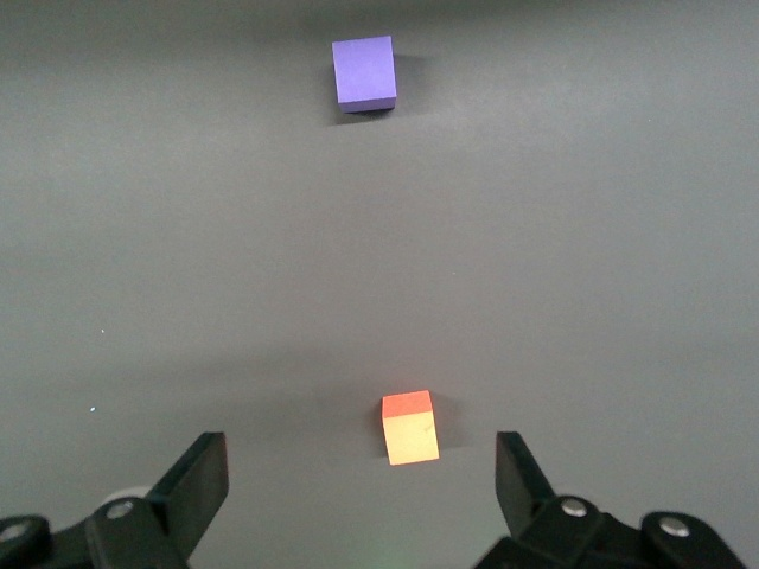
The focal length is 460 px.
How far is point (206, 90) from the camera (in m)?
0.532
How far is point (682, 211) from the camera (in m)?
0.553
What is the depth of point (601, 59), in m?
0.521
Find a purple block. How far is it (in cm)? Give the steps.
Location: (364, 70)
Edges: (336, 77), (394, 71)
Size in the image = sqrt((394 - 336)**2 + (77 - 71)**2) = 58 px
True size ~ 6.0 cm
Distance from the camera = focal length * true size / size in the image = 460 * 6.0 / 58 = 47.6 cm
